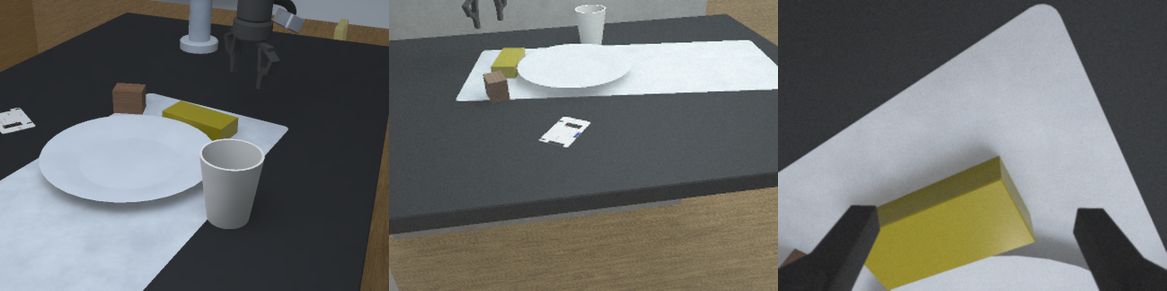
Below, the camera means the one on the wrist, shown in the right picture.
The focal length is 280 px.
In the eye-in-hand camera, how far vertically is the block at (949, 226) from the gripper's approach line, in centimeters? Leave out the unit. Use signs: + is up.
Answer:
-5.3
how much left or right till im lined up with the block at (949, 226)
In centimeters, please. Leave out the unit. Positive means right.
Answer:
-1.6
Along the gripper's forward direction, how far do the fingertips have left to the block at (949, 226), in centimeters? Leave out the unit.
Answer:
5.9
